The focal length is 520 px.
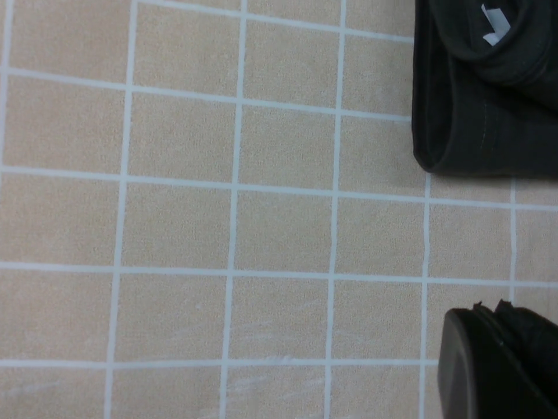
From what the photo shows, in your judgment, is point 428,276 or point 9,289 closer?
point 9,289

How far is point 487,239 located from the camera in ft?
0.868

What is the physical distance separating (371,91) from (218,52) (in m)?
0.074

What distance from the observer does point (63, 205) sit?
0.718 ft

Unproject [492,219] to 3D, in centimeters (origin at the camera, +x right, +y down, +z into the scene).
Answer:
(10.8, 0.5, 26.6)

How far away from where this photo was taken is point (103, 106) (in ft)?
0.738

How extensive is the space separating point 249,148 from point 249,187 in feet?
0.057

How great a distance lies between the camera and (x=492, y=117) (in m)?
0.228

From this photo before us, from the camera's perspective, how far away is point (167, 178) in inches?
9.03

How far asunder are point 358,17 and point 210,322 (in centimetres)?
15.9

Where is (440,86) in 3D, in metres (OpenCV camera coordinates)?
(0.076, -0.058, 0.248)

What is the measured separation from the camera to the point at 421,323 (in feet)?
0.835

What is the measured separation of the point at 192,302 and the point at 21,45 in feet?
0.418

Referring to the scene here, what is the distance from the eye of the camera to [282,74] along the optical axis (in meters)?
0.244

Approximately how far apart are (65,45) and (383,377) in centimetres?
20.5

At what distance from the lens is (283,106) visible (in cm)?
24.3

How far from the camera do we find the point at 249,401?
0.233m

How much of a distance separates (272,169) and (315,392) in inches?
4.10

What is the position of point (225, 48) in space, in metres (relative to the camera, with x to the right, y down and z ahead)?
(-0.024, -0.073, 0.238)

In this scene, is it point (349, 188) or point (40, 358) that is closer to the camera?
point (40, 358)

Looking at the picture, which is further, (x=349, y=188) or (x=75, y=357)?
(x=349, y=188)
